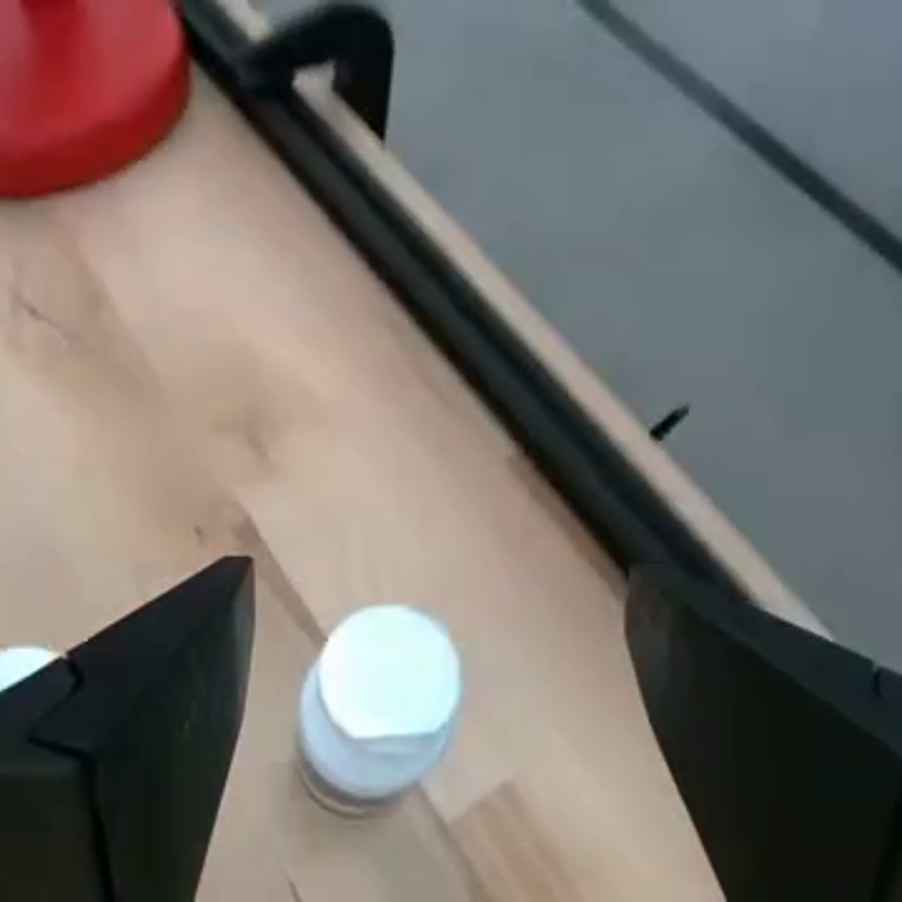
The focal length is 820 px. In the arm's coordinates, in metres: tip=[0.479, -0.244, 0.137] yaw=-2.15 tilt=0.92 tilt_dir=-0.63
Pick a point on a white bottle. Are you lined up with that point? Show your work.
White bottle: at (382, 690)
Where the gripper would land, going straight down: (408, 693)
Error right in the image ≈ -0.005 m
Error up in the image ≈ 0.000 m
Image right, in the arm's axes = (cos(yaw), sin(yaw)) = (cos(-2.15), sin(-2.15)) = (-0.547, -0.837)
Image up, in the arm's axes = (-sin(yaw), cos(yaw)) = (0.837, -0.547)
Move = error right · image right + error up · image up = -0.005 · (-0.547, -0.837) + 0.000 · (0.837, -0.547) = (0.003, 0.004) m
Goal = tip + move = (0.479, -0.244) + (0.003, 0.004) = (0.482, -0.240) m
Distance to move = √(0.003² + 0.004²) = 0.005 m
Lined up (within 0.02 m)? 0.005 < 0.02, so yes
